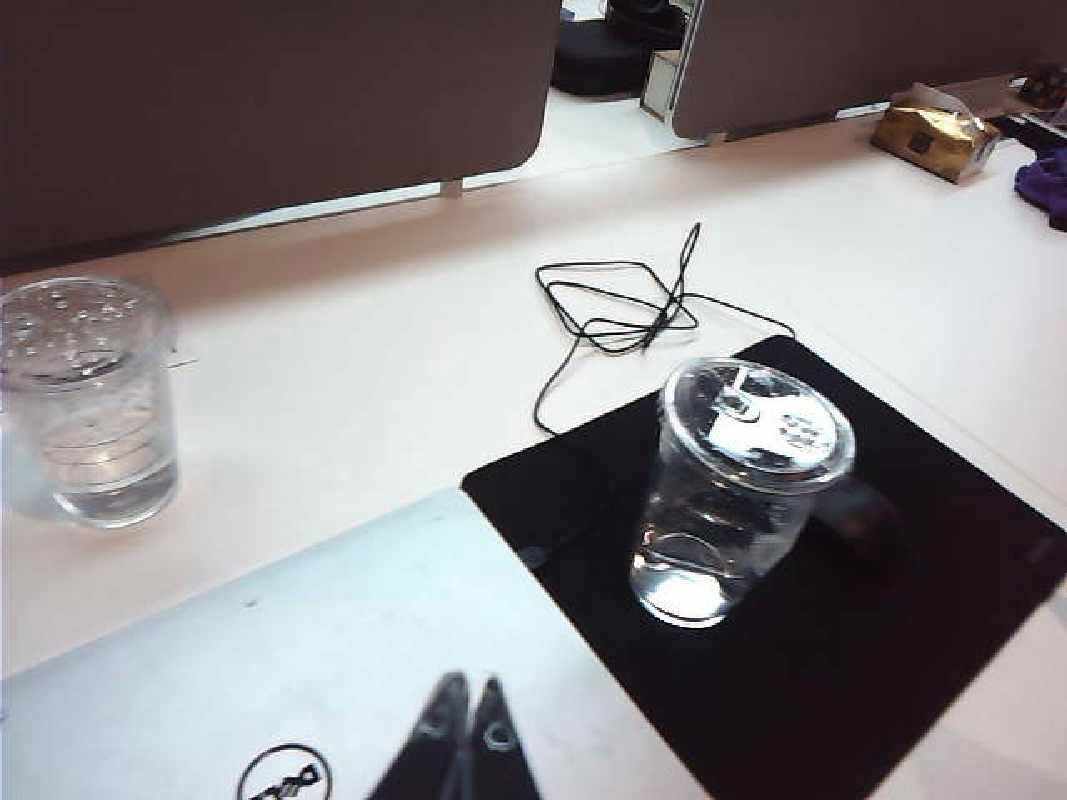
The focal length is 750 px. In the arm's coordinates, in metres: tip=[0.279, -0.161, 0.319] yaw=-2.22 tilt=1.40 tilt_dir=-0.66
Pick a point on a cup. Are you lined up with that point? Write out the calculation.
Cup: at (87, 342)
Where the gripper would land if lowered straight down: below the picture
Error right in the picture ≈ -0.208 m
Error up in the picture ≈ 0.260 m
Picture right, in the arm's axes = (cos(yaw), sin(yaw)) = (cos(-2.22), sin(-2.22)) = (-0.605, -0.797)
Picture up, in the arm's axes = (-sin(yaw), cos(yaw)) = (0.797, -0.605)
Move = error right × picture right + error up × picture up = -0.208 × (-0.605, -0.797) + 0.260 × (0.797, -0.605) = (0.333, 0.008) m
New position = tip + move = (0.279, -0.161) + (0.333, 0.008) = (0.612, -0.153) m
Length of the move = √(0.333² + 0.008²) = 0.333 m
Lined up (within 0.02 m)? 0.333 ≥ 0.02, so no
